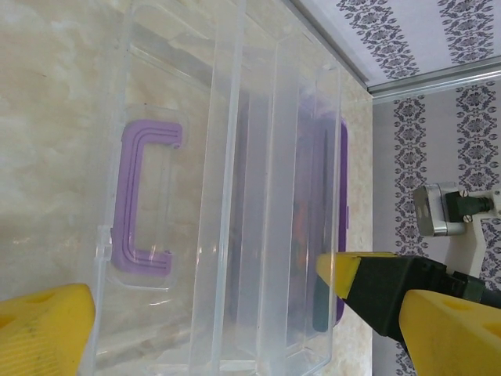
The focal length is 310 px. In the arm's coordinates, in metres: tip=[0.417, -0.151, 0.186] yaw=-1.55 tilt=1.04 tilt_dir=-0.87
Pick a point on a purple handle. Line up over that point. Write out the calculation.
Purple handle: at (129, 195)
Where the gripper would land: (37, 262)
Offset right in the image ≈ 0.060 m
Offset up in the image ≈ 0.049 m
Image right, in the arm's axes = (cos(yaw), sin(yaw)) = (cos(-1.55), sin(-1.55)) = (0.021, -1.000)
Image up, in the arm's axes = (-sin(yaw), cos(yaw)) = (1.000, 0.021)
Move = offset right × image right + offset up × image up = 0.060 × (0.021, -1.000) + 0.049 × (1.000, 0.021) = (0.050, -0.059) m
Target = tip + move = (0.417, -0.151) + (0.050, -0.059) = (0.467, -0.210) m
Length of the move = √(0.050² + (-0.059)²) = 0.077 m
Lined up already (within 0.02 m)? 0.077 ≥ 0.02, so no
